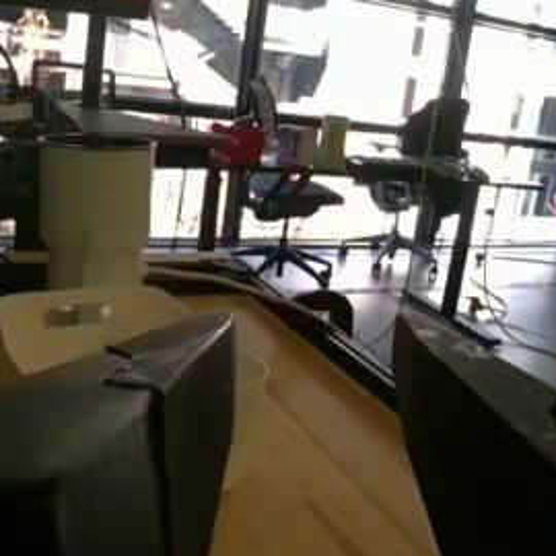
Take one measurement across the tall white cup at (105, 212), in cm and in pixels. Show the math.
Physical size ≈ 10.0 cm
Edges: (42, 212), (149, 212)
Size in pixels = 149 − 42 = 107 px
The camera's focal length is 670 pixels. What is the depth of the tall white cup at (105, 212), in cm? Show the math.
Depth = focal length × physical size / size in pixels = 670 × 10.0 / 107 = 62.6 cm
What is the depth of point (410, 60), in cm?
423.6
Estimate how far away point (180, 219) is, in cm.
343.9
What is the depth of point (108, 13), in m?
1.159
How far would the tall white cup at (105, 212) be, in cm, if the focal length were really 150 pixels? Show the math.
Depth = focal length × physical size / size in pixels = 150 × 10.0 / 107 = 14.0 cm
